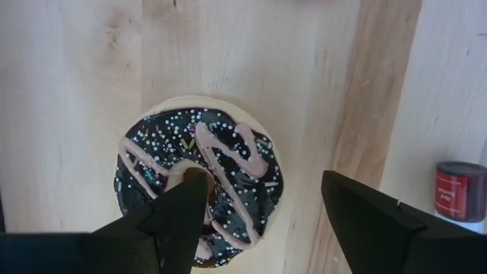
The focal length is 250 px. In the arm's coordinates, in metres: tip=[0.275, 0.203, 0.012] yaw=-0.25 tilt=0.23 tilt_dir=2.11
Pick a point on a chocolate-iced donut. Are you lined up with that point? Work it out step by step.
Chocolate-iced donut: pixel (196, 132)
Going straight down, the gripper lands at: (267, 182)
Offset right in the picture ≈ -0.028 m
Offset up in the picture ≈ 0.024 m
Picture right, in the arm's axes = (cos(yaw), sin(yaw)) = (cos(-0.25), sin(-0.25)) = (0.969, -0.247)
Picture up, in the arm's axes = (-sin(yaw), cos(yaw)) = (0.247, 0.969)
Move = offset right × picture right + offset up × picture up = -0.028 × (0.969, -0.247) + 0.024 × (0.247, 0.969) = (-0.021, 0.030) m
New position = tip + move = (0.275, 0.203) + (-0.021, 0.030) = (0.254, 0.233) m
Length of the move = √((-0.021)² + 0.030²) = 0.037 m
Lined up (within 0.02 m)? 0.037 ≥ 0.02, so no
